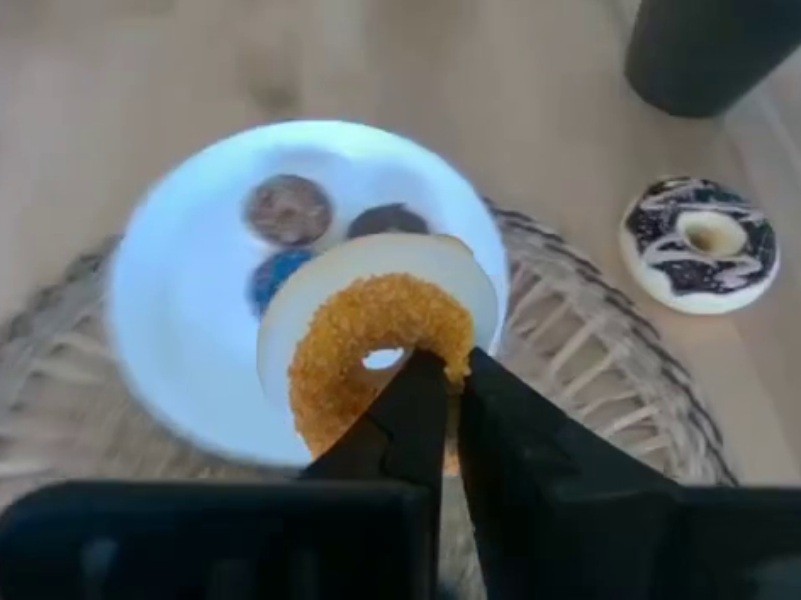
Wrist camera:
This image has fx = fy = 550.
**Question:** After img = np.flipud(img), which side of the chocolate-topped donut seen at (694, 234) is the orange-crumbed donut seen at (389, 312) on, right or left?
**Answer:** left

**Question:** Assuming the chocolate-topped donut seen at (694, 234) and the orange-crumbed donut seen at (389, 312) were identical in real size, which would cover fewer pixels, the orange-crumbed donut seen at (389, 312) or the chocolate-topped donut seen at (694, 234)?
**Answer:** the chocolate-topped donut

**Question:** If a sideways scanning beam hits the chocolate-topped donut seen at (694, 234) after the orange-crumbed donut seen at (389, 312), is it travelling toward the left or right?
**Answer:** right

